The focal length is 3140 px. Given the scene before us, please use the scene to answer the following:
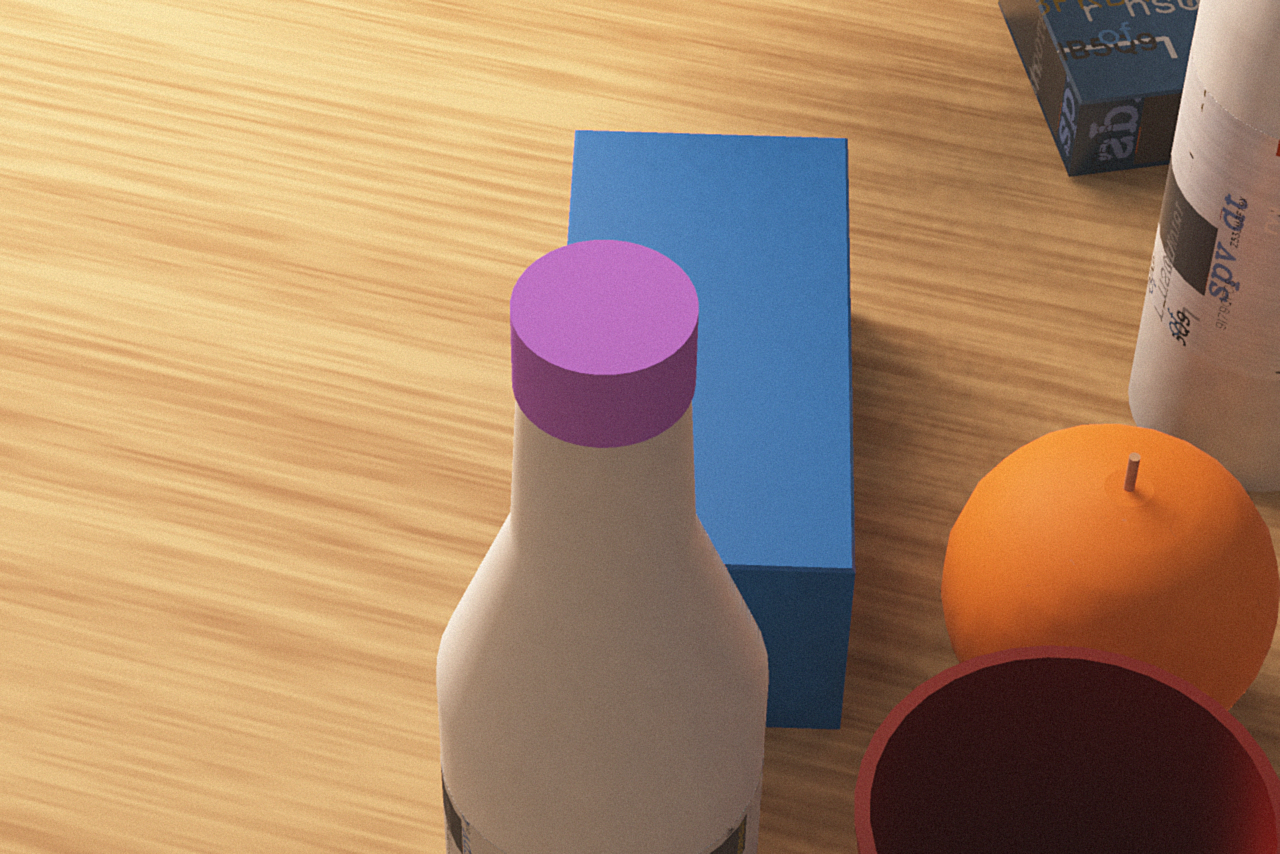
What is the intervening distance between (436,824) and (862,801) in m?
0.142

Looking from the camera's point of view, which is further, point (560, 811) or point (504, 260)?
point (504, 260)

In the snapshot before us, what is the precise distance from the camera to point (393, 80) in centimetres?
88.1

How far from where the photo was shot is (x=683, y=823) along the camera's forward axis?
558mm

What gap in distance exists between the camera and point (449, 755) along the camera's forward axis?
56.7cm

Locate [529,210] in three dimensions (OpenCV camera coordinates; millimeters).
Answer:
(-30, -58, 846)

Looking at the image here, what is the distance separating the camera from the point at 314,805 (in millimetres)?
714

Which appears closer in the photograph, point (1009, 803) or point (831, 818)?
point (1009, 803)

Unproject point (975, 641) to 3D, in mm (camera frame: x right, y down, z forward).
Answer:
(74, 48, 697)

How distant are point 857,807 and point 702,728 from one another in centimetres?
6.4

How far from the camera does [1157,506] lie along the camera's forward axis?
0.685 metres

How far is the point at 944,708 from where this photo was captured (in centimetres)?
62.4

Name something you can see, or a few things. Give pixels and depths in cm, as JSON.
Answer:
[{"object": "bottle", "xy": [602, 594], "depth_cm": 52.7}]

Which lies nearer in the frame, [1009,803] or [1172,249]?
[1009,803]

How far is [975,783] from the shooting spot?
0.644m

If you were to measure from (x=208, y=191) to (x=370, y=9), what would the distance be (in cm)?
8.6

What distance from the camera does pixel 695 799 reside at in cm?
55.5

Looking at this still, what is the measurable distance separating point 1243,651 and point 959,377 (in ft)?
0.464
